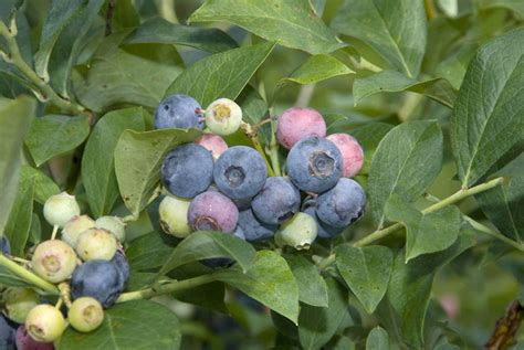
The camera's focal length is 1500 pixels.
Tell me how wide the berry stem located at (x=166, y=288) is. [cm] 0.3 centimetres
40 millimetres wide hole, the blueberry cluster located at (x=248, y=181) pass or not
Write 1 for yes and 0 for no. 0
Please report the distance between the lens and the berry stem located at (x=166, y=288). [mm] 433 millimetres
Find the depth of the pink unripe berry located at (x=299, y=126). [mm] 449 millimetres
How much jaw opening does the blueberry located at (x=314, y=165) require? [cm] 1.6 centimetres
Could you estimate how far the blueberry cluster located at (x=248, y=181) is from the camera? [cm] 42.3 centimetres
